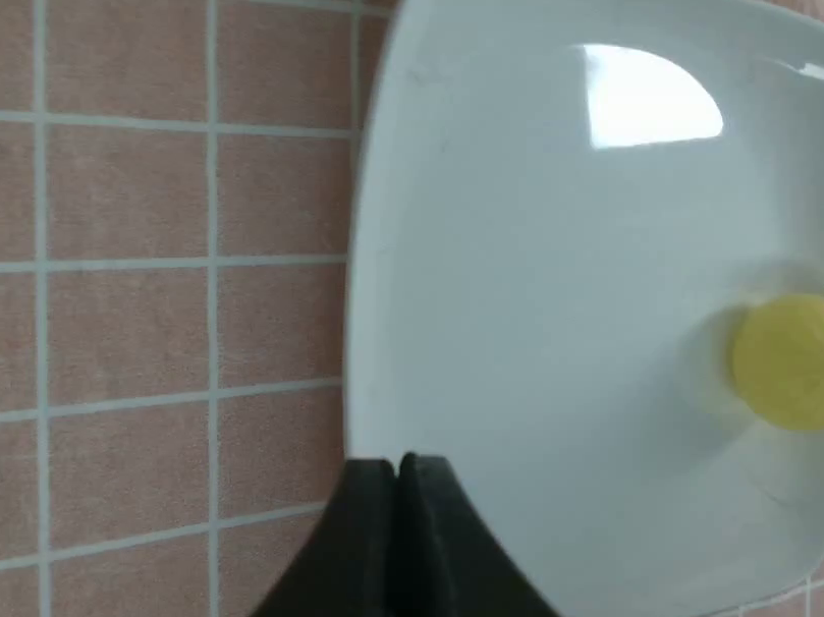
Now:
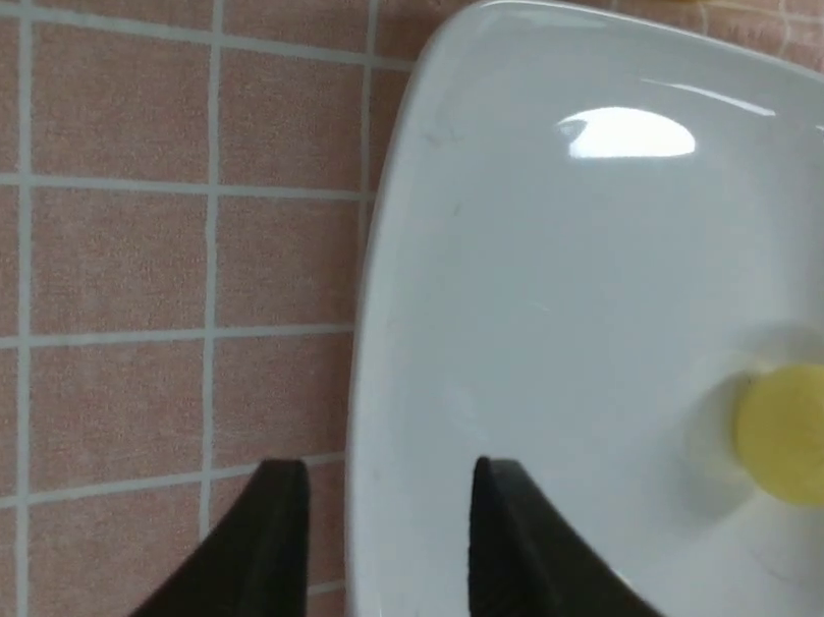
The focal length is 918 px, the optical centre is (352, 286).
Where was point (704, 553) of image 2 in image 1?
[703, 482]
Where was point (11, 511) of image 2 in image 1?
[32, 423]
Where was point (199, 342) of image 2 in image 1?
[203, 270]
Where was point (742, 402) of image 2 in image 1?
[735, 336]
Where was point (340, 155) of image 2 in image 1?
[331, 96]
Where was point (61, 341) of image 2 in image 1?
[75, 266]
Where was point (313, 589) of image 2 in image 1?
[319, 504]
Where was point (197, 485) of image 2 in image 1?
[205, 403]
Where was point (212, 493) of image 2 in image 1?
[219, 411]
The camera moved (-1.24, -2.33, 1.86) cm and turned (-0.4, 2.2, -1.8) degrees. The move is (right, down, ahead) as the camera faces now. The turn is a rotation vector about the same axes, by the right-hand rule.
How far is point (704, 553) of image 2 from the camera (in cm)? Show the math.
In image 1: (703, 482)
Lens distortion: small
With the camera's turn undone = (703, 482) rotated by (0.4, -2.2, 1.8) degrees = (657, 483)
Disparity in y = 483 - 553 = -70 px
Pixels from centre = 483 - 286 = 197 px
Depth = (focal length * move down - pixels from centre * move ahead) / disparity = (918 * (-2.33) - 197 * 1.86) / (-70) = (-2138.94 - 366.42) / (-70) = -2505.36 / (-70) = 35.8 cm
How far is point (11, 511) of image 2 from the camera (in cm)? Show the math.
In image 1: (32, 423)
Lens distortion: small
With the camera's turn undone = (32, 423) rotated by (0.4, -2.2, 1.8) degrees = (-12, 408)
Disparity in y = 408 - 511 = -103 px
Pixels from centre = 408 - 286 = 122 px
Depth = (focal length * move down - pixels from centre * move ahead) / disparity = (918 * (-2.33) - 122 * 1.86) / (-103) = (-2138.94 - 226.92) / (-103) = -2365.86 / (-103) = 23.0 cm
